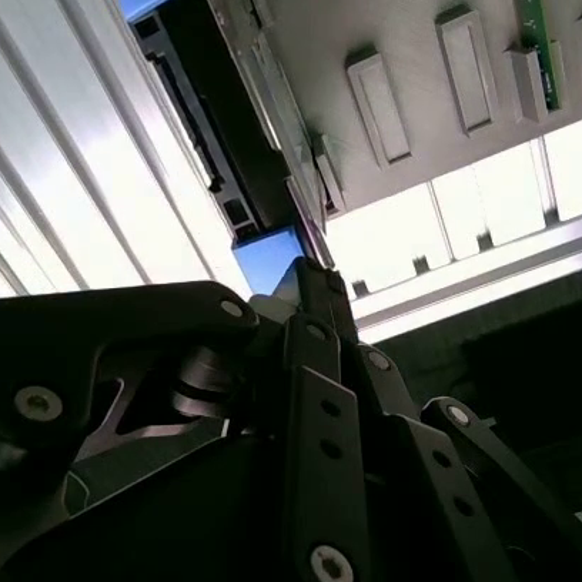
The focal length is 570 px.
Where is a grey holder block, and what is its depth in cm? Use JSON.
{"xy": [461, 33], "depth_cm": 26.5}
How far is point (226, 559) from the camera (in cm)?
6.8
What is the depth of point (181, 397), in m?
0.110
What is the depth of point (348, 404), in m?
0.099
